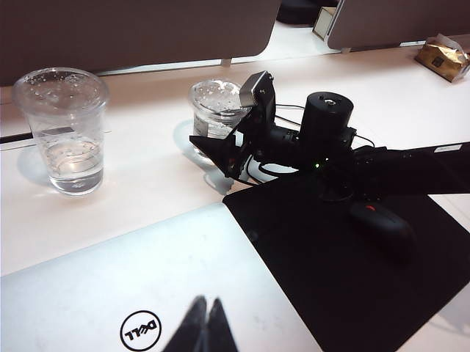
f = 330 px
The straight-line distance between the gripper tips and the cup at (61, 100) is 34.2 centimetres.
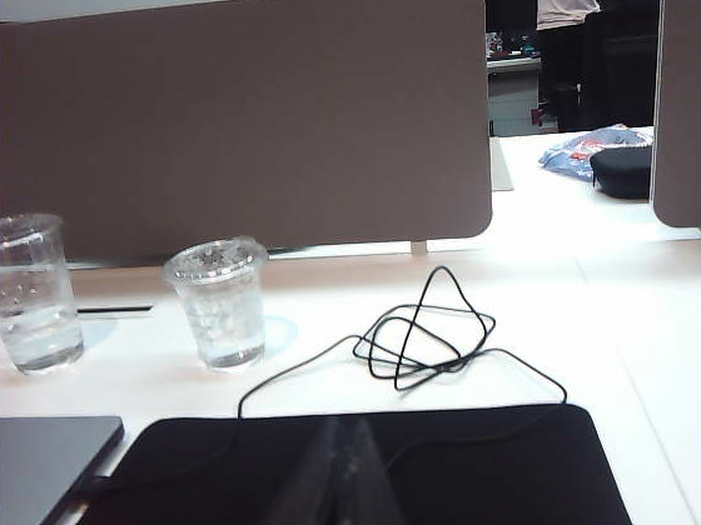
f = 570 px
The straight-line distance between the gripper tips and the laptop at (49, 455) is 44.3 centimetres.
